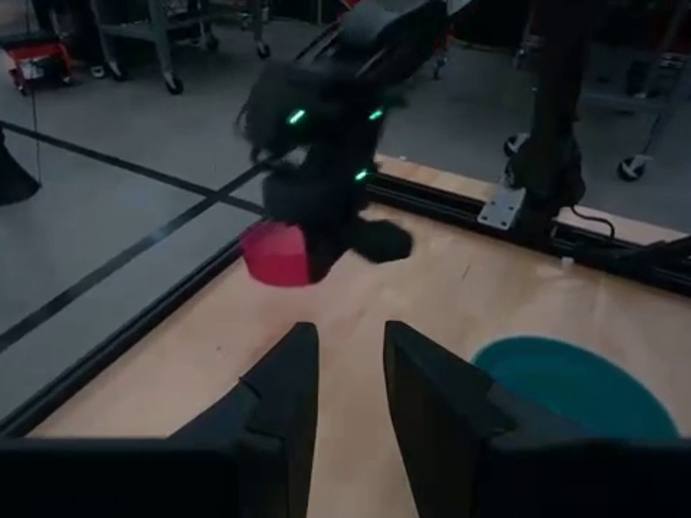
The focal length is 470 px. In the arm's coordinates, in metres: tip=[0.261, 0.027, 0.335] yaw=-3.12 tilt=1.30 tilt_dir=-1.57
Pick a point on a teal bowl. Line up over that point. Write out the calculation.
Teal bowl: at (575, 387)
Going straight down, the gripper lands: below the picture
Gap right in the picture: about 0.226 m
Gap up in the picture: about 0.180 m
Picture right, in the arm's axes = (cos(yaw), sin(yaw)) = (cos(-3.12), sin(-3.12)) = (-1.000, -0.022)
Picture up, in the arm's axes = (-sin(yaw), cos(yaw)) = (0.022, -1.000)
Move = gap right * picture right + gap up * picture up = 0.226 * (-1.000, -0.022) + 0.180 * (0.022, -1.000) = (-0.222, -0.185) m
Target = tip + move = (0.261, 0.027) + (-0.222, -0.185) = (0.039, -0.158) m
Length of the move = sqrt((-0.222)^2 + (-0.185)^2) = 0.289 m
Lined up before moving (within 0.02 m)? 0.289 >= 0.02, so no
